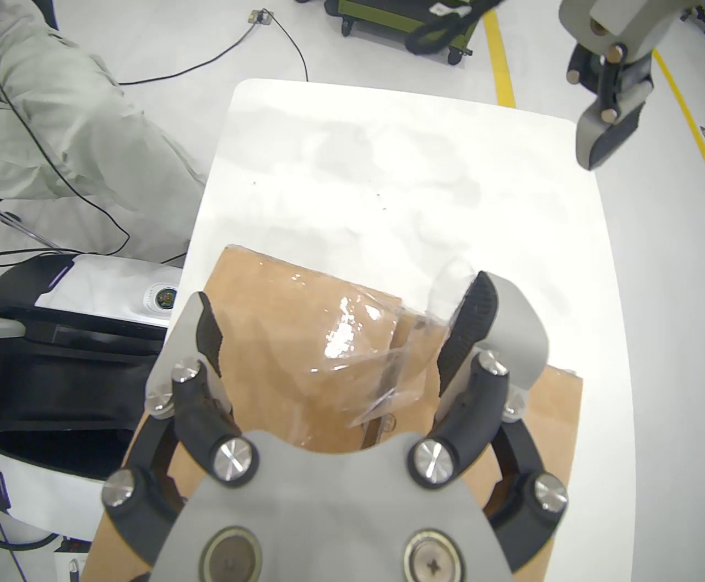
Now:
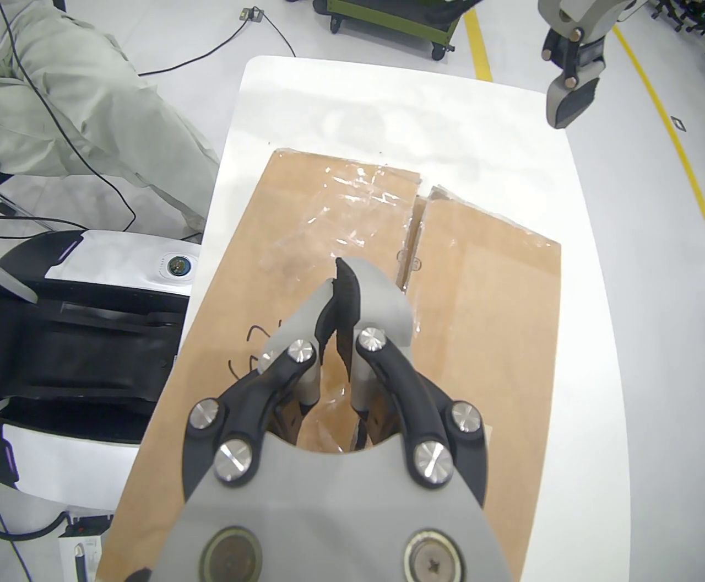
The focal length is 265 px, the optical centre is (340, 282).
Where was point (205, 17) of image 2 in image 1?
[213, 20]
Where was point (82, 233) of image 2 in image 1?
[74, 258]
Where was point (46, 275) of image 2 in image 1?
[36, 303]
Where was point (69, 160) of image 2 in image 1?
[56, 185]
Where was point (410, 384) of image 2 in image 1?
moved
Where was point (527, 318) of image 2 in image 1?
hidden
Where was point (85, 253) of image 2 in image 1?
[74, 281]
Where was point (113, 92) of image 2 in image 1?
[93, 122]
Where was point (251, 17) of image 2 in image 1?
[260, 20]
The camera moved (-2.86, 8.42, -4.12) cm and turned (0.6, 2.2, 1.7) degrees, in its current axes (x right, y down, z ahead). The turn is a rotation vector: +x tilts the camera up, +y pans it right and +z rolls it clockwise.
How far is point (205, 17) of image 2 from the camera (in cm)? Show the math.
Same point in image 1: (213, 20)
Lens distortion: too large to triangulate
Depth by eye ~ 127.3 cm
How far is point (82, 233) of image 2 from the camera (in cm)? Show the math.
Same point in image 1: (74, 258)
Lens distortion: too large to triangulate
Depth by eye ~ 60.5 cm
